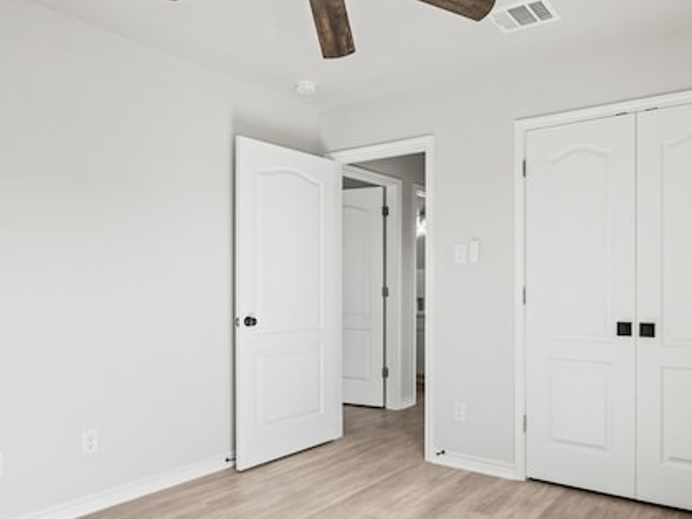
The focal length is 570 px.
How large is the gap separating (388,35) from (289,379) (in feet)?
7.57

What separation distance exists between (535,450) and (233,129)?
2825mm

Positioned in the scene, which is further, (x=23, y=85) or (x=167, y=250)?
(x=167, y=250)

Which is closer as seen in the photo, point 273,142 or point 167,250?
point 167,250

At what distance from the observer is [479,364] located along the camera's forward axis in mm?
3557

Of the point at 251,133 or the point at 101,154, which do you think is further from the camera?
the point at 251,133

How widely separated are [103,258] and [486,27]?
238 cm

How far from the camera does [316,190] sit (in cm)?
419

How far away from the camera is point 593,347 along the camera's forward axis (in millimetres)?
3085

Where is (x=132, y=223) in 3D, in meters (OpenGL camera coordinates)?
(-1.18, 0.20, -3.38)

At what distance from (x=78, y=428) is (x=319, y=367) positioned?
1.61 m

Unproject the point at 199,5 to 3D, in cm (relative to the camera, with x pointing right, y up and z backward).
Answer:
(-70, 123, -291)

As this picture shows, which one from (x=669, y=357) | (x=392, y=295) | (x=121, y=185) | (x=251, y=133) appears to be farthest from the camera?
(x=392, y=295)

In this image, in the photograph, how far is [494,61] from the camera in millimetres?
3384

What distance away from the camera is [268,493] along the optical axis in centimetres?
329

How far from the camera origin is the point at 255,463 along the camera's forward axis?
3.74 meters

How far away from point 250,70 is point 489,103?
5.06 feet

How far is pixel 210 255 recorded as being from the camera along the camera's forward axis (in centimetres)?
375

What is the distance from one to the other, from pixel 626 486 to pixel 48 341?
3.12 meters

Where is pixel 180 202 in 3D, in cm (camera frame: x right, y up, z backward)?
(-98, 34, -361)

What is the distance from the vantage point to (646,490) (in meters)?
2.86

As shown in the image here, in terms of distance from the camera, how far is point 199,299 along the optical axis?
3.68 metres

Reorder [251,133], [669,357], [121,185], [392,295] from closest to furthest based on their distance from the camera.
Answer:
[669,357] → [121,185] → [251,133] → [392,295]
